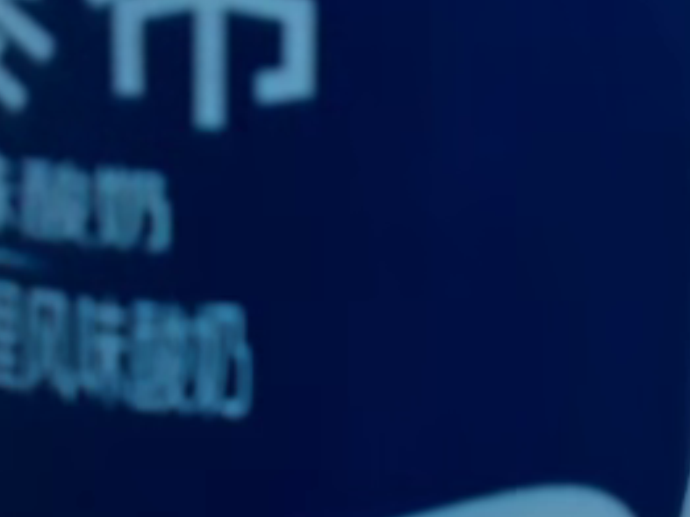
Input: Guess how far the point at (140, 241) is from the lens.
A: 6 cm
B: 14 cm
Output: A
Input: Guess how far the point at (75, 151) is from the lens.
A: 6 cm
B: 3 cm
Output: A
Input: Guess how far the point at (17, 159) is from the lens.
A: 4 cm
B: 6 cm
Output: B
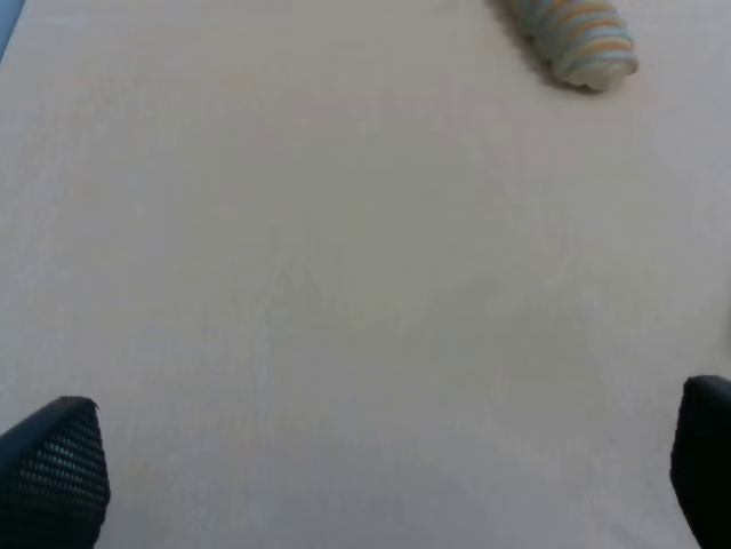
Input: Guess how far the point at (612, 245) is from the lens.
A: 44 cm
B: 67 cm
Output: A
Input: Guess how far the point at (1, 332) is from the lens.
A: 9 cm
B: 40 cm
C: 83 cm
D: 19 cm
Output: B
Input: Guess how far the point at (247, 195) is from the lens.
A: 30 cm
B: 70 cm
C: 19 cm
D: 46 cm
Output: D
